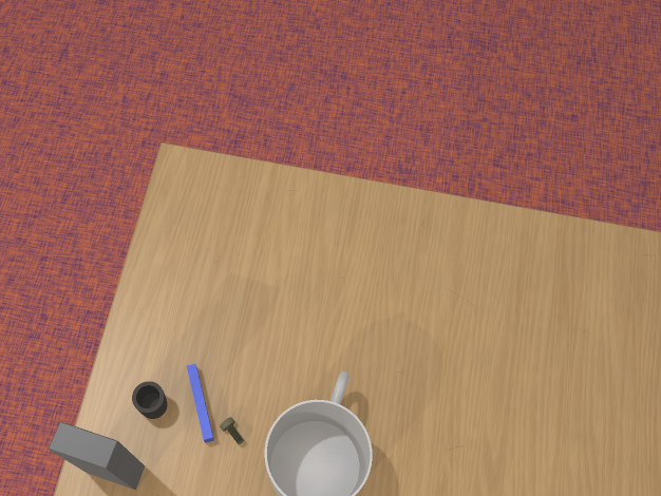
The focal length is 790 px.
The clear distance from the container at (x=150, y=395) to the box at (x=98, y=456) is 0.043 m.
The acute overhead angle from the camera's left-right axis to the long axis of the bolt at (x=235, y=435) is 51 degrees.
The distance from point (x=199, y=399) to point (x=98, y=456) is 0.160 m.
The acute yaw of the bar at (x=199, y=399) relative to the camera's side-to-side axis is 73 degrees.
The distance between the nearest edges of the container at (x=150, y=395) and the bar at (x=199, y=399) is 0.027 m.
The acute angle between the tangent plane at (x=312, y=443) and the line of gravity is 90 degrees.
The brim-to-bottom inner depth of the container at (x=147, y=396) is 0.030 m.
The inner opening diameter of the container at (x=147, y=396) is 0.023 m.
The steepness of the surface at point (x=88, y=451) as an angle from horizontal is 0 degrees.
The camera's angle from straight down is 24 degrees.
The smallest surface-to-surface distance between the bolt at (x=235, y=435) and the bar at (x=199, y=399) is 0.009 m.
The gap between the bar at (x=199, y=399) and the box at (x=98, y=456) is 0.062 m.
